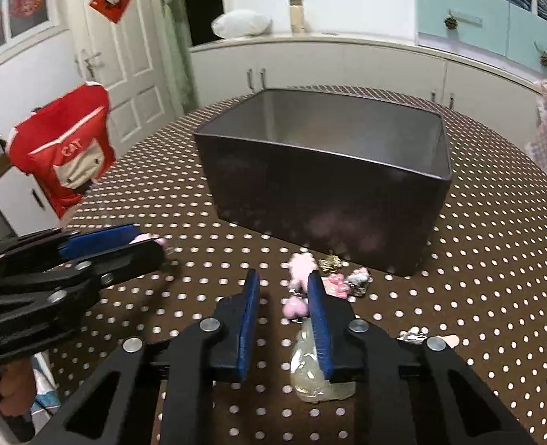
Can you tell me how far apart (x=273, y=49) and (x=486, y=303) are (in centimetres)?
107.2

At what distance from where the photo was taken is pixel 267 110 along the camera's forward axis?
0.204 m

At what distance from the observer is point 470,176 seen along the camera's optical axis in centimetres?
19.1

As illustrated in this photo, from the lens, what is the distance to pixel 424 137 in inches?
6.13

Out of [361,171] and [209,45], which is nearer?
[361,171]

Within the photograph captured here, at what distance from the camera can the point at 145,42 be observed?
1.509m

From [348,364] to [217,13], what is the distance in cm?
241.4

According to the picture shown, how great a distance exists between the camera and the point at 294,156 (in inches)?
4.61

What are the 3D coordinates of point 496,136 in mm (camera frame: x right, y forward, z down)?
(321, 250, -122)

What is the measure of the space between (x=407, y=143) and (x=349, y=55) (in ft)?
2.666

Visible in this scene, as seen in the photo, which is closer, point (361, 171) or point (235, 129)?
point (361, 171)

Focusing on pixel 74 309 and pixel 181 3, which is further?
pixel 181 3

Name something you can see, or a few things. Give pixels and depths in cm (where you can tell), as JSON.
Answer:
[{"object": "clear pouch", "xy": [316, 375]}, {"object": "gold trinket", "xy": [330, 263], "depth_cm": 14.4}, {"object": "pink pompom", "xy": [295, 306], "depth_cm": 11.8}, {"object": "red vest", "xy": [62, 154]}, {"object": "dark open box", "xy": [324, 192], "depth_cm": 12.3}, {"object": "charm", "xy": [145, 239]}]

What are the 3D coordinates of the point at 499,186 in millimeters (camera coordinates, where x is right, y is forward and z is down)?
(222, 177, -33)

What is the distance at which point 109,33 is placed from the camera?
3.782ft

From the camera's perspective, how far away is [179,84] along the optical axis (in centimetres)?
202.3

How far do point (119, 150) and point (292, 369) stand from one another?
1980 mm

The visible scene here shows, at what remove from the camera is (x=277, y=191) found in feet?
0.453
